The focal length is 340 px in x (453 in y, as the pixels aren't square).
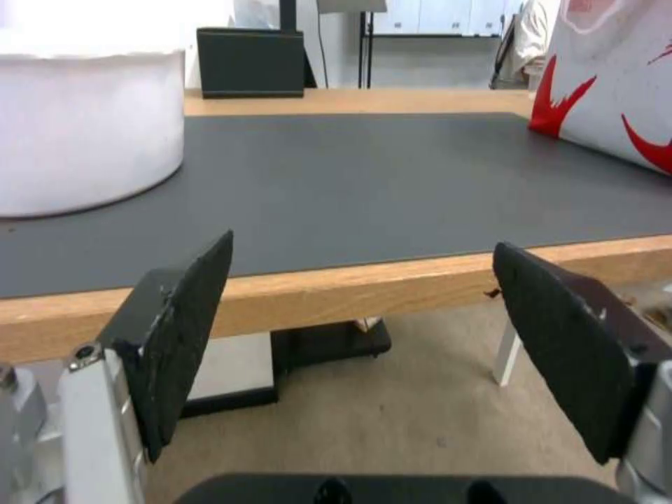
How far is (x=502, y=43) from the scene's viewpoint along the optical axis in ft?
7.124

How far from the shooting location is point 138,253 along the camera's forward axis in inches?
9.86

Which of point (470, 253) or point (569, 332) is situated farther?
point (470, 253)

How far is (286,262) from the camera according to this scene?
0.817 ft

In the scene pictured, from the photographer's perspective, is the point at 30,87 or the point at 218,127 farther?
the point at 218,127

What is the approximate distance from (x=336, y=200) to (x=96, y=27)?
2.297ft

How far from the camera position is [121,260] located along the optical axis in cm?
24.2

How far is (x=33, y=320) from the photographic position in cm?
20.7

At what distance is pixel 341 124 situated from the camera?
546mm

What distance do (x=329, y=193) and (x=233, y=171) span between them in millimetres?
114

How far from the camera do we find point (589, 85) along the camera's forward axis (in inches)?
17.02

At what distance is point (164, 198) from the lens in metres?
0.318

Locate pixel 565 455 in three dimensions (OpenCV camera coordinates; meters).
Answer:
(0.731, 0.479, 1.059)

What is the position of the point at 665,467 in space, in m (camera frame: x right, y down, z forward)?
(0.068, 0.033, 0.069)

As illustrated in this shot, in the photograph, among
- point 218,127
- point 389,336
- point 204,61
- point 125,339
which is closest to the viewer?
point 125,339

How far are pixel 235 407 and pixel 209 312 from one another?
3.722ft

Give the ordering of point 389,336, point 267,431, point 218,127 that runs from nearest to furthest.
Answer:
point 218,127 < point 267,431 < point 389,336

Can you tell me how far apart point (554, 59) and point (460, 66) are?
3015mm

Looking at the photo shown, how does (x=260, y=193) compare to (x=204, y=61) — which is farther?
(x=204, y=61)

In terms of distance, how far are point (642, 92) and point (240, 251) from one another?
449 millimetres

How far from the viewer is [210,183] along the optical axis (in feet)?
1.142

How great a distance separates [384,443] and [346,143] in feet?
2.711

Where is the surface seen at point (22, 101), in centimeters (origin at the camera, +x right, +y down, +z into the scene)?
(-22.1, -8.1, 23.8)
